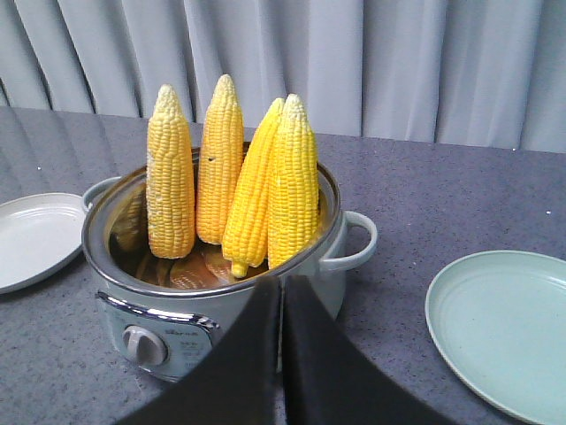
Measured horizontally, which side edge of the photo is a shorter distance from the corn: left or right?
left

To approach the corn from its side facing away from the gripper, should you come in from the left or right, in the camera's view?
left

